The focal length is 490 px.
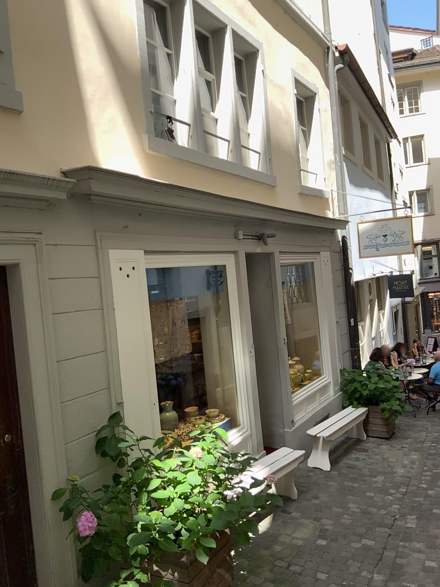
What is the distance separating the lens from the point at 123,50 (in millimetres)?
3865

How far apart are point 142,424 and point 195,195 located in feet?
6.42

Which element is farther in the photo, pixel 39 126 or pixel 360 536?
pixel 360 536

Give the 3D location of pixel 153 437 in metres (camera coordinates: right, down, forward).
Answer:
(-0.49, 1.06, 3.56)

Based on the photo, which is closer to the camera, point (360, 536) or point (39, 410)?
point (39, 410)

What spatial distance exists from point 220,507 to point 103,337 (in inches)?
56.3

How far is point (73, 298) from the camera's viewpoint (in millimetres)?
3303

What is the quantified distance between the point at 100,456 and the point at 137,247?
5.21 ft

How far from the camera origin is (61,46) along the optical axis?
3.33m

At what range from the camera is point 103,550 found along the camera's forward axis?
292 centimetres

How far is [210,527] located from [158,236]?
2.31 m

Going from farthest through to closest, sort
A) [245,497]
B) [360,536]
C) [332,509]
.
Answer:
[332,509] > [360,536] > [245,497]

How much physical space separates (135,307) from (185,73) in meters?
2.41

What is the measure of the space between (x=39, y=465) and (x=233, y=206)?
9.40 feet

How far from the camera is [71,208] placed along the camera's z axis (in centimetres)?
331

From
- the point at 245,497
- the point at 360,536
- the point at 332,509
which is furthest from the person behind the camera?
the point at 332,509

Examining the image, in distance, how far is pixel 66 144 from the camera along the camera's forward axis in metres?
3.32

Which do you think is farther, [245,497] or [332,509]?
[332,509]

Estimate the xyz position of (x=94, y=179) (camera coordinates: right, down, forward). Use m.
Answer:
(-0.87, -0.77, 3.34)

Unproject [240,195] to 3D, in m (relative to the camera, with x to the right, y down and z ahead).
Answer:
(0.20, -0.98, 4.95)

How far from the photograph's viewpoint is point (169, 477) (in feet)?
9.60

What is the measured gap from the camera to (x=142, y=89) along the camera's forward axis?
4.05 metres

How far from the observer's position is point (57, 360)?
3135mm
